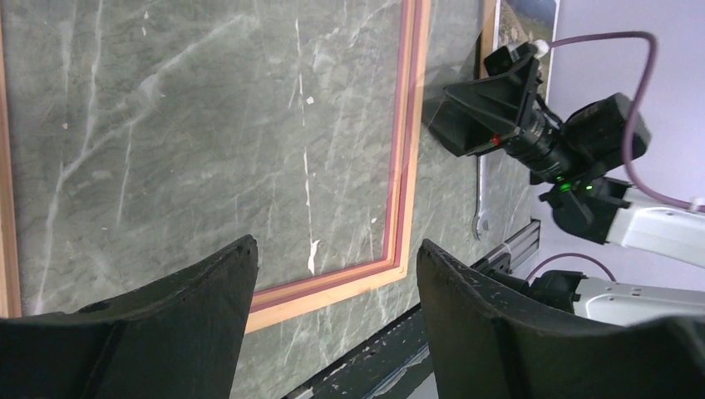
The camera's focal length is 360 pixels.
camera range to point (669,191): 63 centimeters
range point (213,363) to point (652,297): 53 centimeters
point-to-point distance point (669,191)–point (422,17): 57 centimeters
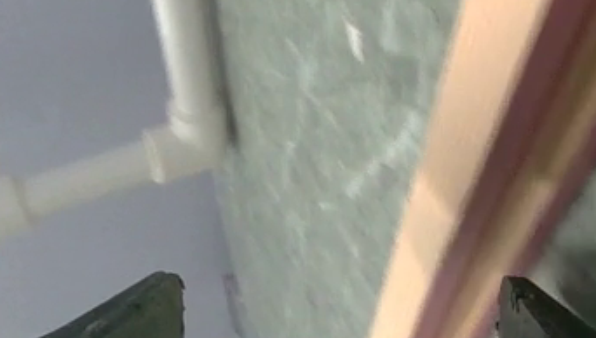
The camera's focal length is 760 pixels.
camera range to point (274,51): 30 centimeters
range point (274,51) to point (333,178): 6 centimeters
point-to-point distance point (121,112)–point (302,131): 33 centimeters
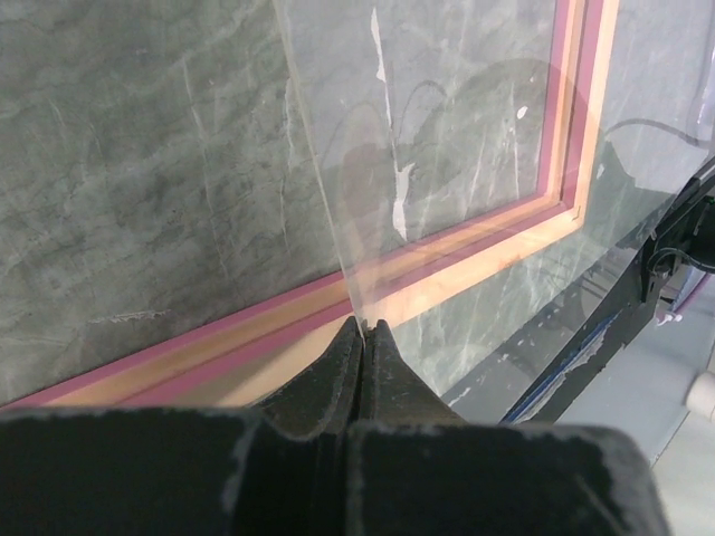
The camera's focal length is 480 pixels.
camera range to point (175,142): 13 centimeters
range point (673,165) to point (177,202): 40 centimeters
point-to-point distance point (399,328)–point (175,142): 13 centimeters
